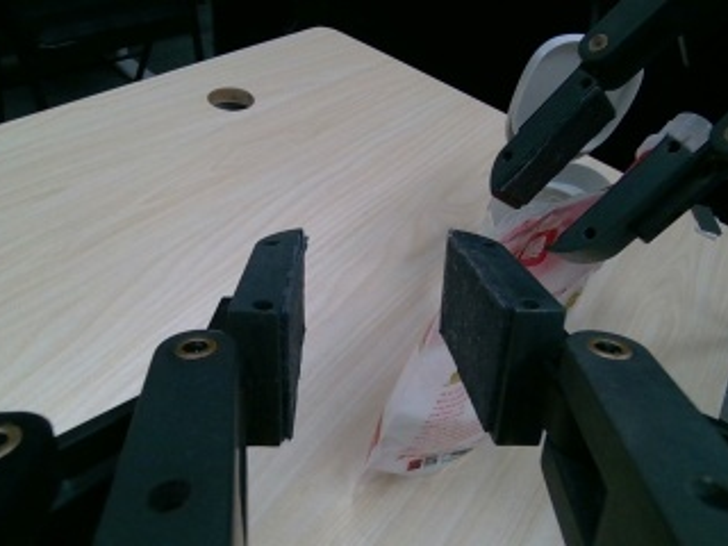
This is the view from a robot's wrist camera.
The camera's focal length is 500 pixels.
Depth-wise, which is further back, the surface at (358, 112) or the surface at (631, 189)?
The surface at (358, 112).

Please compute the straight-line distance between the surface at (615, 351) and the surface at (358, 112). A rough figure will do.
~0.51 m.

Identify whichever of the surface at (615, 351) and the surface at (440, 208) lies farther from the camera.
The surface at (440, 208).

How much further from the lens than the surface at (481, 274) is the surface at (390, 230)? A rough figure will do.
~0.33 m.

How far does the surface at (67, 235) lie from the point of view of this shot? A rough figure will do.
~0.36 m.

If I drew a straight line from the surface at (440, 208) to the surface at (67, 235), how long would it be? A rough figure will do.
~0.31 m.

